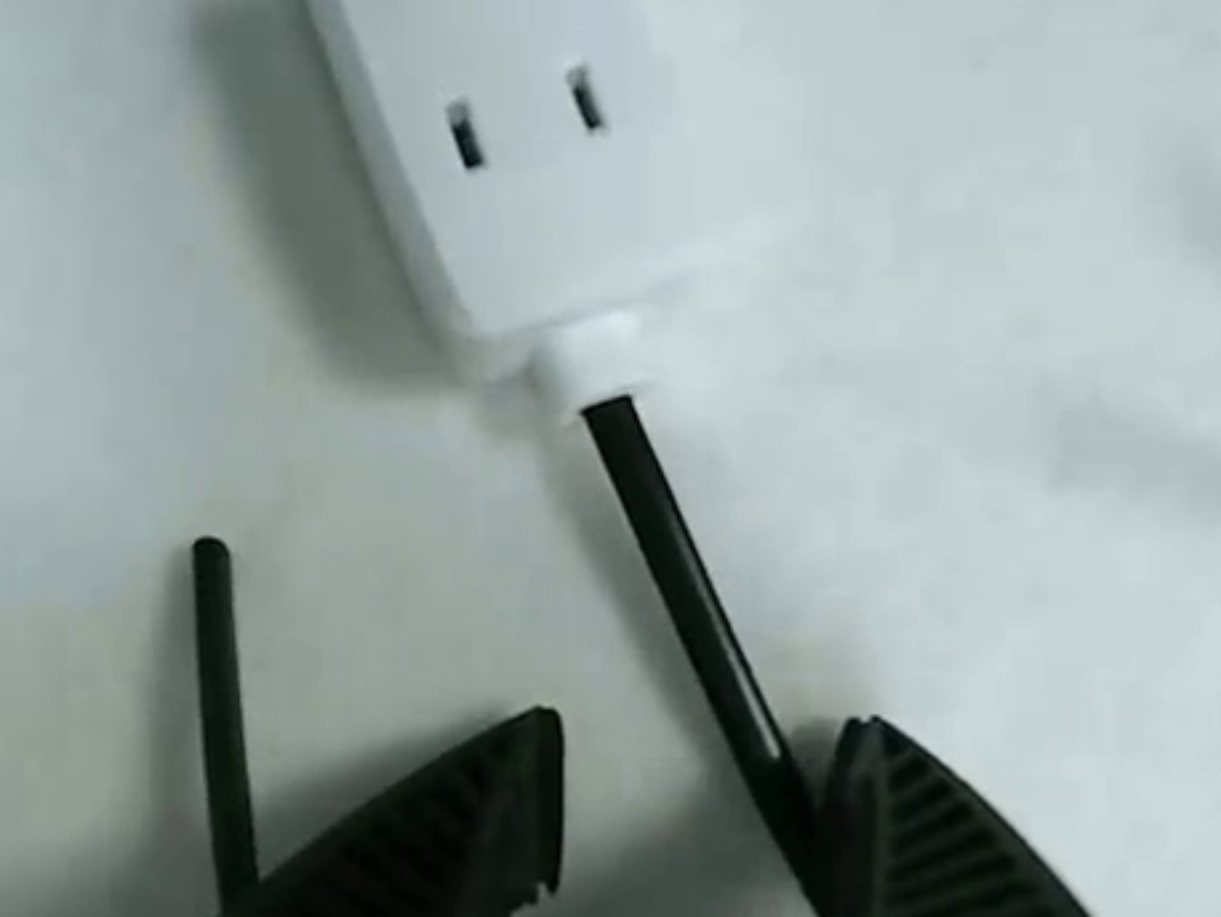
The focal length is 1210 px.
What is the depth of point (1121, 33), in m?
0.155
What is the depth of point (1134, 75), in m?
0.154
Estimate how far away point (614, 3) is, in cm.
13.7
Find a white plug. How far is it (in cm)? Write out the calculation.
Pixel: (542, 185)
Edge pixels: (365, 164), (658, 56)
Apparent size = √((658 − 365)² + (164 − 56)²) = 312 px
True size ≈ 3.5 cm
Depth = focal length × true size ÷ apparent size = 1210 × 3.5 ÷ 312 = 13.6 cm
